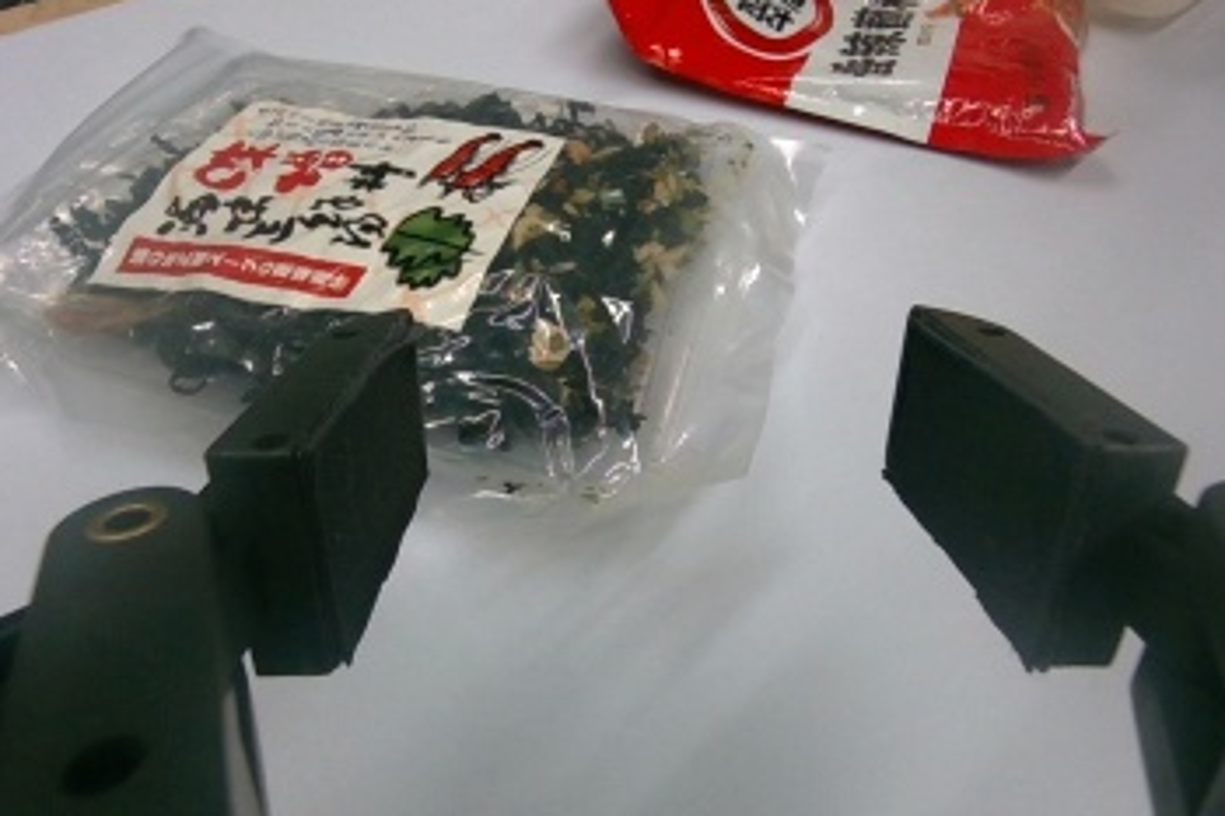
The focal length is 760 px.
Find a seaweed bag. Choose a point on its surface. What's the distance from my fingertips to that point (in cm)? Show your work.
Where the fingertips would meet: at (646, 363), depth: about 10.8 cm
Seaweed bag: at (397, 253), depth: about 21.3 cm
Forward = object depth - fingertip depth = 21.3 - 10.8 = 10.5 cm
Right of the fingertips: about -6.5 cm
Down from the fingertips: about -3.5 cm
Straight-line distance = sqrt(forward^2 + right^2 + down^2) = sqrt(10.5^2 + (-6.5)^2 + (-3.5)^2) = 12.8 cm
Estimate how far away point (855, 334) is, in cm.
23.7
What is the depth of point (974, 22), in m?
0.34
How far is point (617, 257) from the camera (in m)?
0.23
